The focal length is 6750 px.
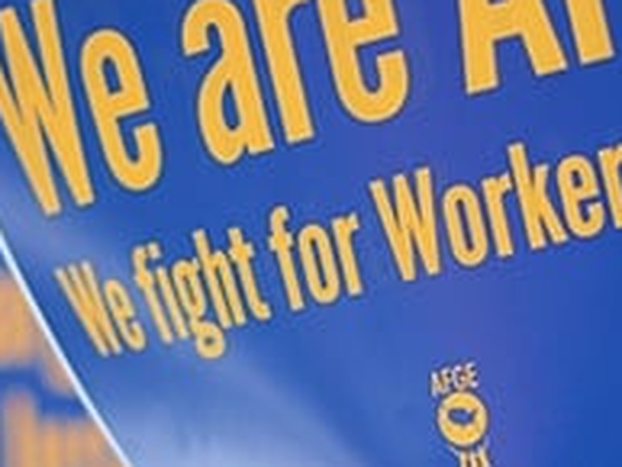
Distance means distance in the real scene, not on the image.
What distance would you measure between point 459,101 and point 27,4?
0.37 m

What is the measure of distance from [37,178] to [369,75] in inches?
14.0

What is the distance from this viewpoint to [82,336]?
4061mm

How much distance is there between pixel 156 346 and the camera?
3.96 meters

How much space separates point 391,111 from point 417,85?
0.03 m

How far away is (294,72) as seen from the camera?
376cm

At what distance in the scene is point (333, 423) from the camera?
3.82 meters

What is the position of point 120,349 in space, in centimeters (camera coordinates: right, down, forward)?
(-11, 7, 401)

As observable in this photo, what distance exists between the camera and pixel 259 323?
3849 mm

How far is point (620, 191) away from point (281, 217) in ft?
0.89

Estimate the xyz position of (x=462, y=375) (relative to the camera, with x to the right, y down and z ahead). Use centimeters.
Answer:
(8, 8, 371)

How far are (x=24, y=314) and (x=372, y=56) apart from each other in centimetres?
467

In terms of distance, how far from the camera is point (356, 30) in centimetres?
371

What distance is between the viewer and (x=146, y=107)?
3.87 meters

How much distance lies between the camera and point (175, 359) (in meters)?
3.95

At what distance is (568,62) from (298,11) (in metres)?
0.20

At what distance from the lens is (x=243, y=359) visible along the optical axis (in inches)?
153

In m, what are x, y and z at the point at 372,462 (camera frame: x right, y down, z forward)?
(0.03, 0.13, 3.81)
